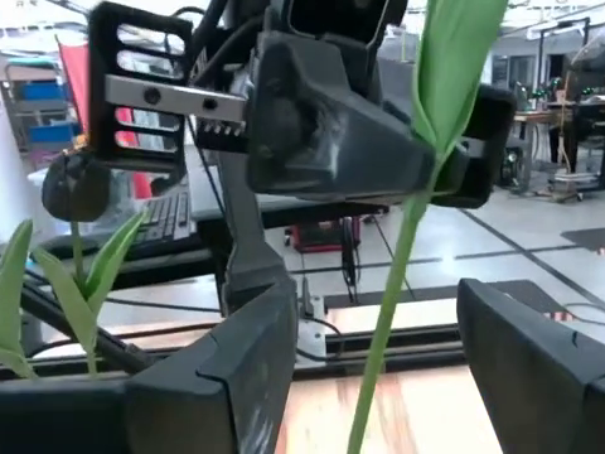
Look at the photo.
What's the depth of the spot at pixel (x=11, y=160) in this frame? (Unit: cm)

403.8 cm

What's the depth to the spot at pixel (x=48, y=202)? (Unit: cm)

24.6 cm

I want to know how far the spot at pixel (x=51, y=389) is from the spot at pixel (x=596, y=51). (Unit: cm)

528.0 cm

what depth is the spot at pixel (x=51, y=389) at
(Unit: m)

0.038 m

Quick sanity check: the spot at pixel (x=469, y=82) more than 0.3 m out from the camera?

no

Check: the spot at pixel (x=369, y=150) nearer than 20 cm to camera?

yes

